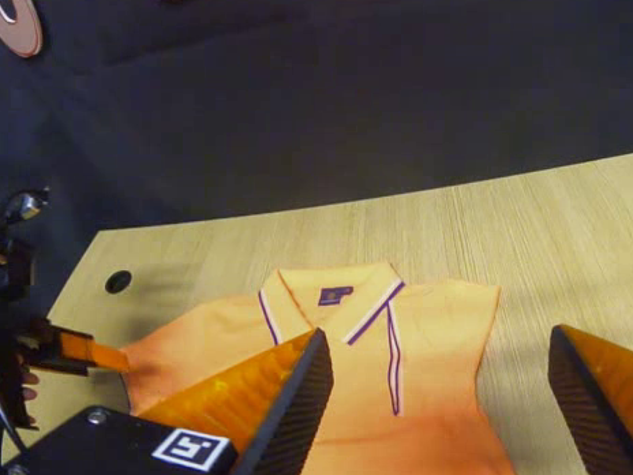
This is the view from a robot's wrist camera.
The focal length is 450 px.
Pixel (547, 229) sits 45.5 cm from the camera.
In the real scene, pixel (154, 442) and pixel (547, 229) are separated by 48.0 cm, point to point.
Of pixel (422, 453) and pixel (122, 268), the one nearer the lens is pixel (422, 453).
